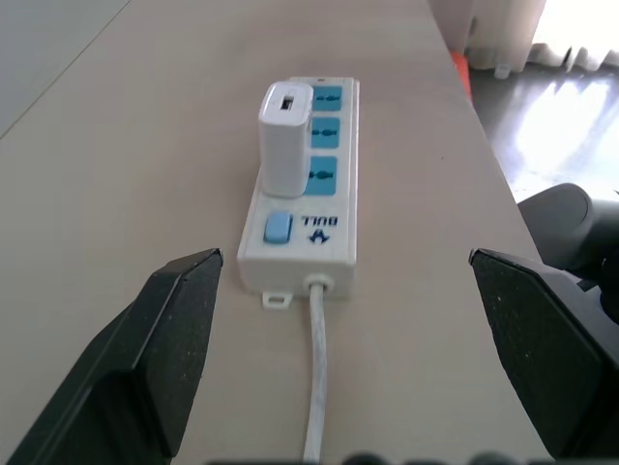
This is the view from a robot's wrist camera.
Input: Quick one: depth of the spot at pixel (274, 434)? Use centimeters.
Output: 16.4 cm
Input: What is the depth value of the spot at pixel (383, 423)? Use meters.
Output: 0.165 m
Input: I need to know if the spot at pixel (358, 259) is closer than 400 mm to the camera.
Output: Yep
